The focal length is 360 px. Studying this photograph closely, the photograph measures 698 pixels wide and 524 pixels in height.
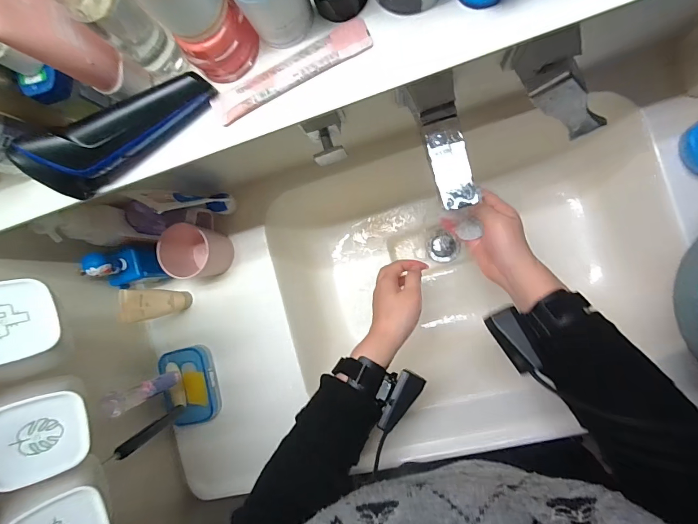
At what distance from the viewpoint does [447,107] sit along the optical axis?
0.366 metres

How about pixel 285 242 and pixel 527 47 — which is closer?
pixel 527 47

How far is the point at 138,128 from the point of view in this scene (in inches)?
11.18

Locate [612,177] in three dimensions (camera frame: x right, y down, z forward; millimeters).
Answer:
(402, -129, 544)

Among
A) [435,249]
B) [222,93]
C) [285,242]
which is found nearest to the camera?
[222,93]

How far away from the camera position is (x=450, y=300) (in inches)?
26.00

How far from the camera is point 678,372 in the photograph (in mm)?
467

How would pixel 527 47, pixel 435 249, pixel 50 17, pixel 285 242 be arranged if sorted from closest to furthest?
pixel 50 17 → pixel 527 47 → pixel 285 242 → pixel 435 249

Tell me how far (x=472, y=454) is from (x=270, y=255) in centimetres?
40.2

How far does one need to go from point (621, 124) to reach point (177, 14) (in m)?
0.581

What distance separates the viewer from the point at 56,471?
262 mm

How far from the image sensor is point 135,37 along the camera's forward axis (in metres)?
0.270

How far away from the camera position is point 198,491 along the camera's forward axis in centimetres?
53.7

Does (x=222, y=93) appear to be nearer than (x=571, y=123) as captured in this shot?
Yes

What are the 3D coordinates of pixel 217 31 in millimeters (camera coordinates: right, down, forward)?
(-93, -162, 255)

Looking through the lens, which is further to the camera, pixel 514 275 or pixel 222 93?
pixel 514 275

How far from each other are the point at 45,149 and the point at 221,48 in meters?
0.148

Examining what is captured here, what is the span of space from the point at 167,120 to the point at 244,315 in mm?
340

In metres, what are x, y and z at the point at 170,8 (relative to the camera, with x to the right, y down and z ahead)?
(-0.109, -0.154, 0.222)

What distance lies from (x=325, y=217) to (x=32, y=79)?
17.62 inches

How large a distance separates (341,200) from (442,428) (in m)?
0.414

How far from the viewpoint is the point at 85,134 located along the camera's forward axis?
271mm

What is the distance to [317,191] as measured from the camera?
0.641 metres
